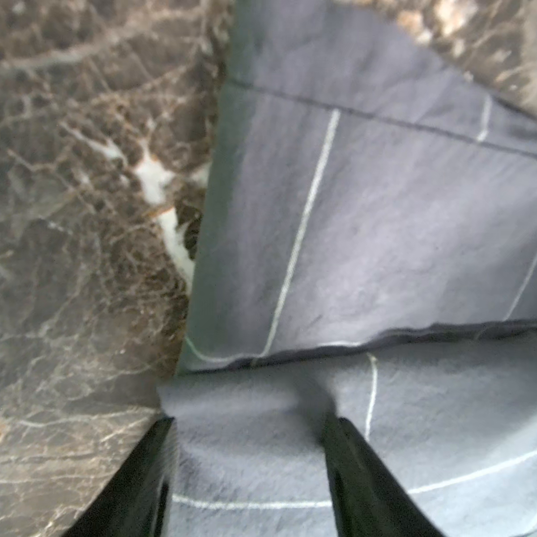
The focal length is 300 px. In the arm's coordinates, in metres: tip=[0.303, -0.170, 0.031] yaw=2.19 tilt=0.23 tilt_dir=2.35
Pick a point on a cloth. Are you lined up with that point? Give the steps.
Cloth: at (440, 258)
Where the gripper would land: (249, 424)
Error right in the image ~ 0.059 m
Error up in the image ~ 0.049 m
Image right, in the arm's axes = (cos(yaw), sin(yaw)) = (cos(2.19), sin(2.19)) = (-0.580, 0.814)
Image up, in the arm's axes = (-sin(yaw), cos(yaw)) = (-0.814, -0.580)
Move = error right * image right + error up * image up = 0.059 * (-0.580, 0.814) + 0.049 * (-0.814, -0.580) = (-0.074, 0.020) m
Target = tip + move = (0.303, -0.170) + (-0.074, 0.020) = (0.229, -0.150) m
Length of the move = sqrt((-0.074)**2 + 0.020**2) = 0.077 m
Lined up (within 0.02 m)? 0.077 >= 0.02, so no
